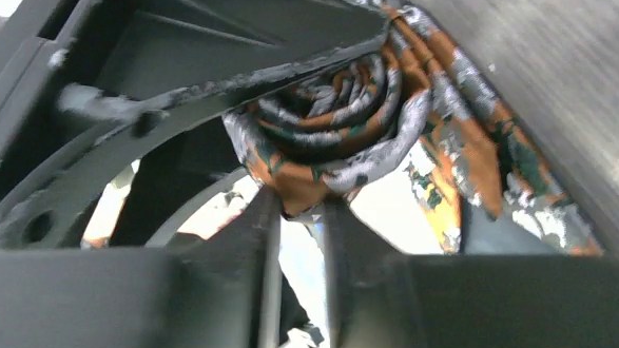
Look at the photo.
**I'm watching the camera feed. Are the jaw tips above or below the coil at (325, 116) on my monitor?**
Below.

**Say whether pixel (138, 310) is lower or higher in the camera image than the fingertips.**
Lower.

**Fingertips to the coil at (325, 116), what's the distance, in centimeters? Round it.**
3 centimetres.

